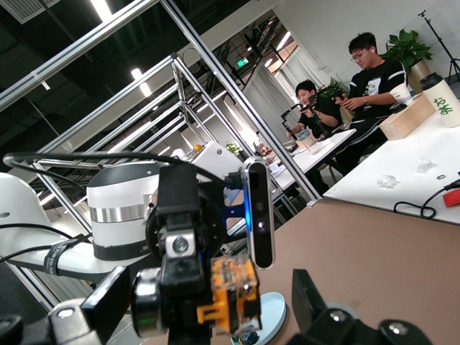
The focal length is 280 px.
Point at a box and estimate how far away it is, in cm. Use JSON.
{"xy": [399, 125], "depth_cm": 126.3}
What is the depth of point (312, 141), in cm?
251.5
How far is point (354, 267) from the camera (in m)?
0.719
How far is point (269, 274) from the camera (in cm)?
99.0
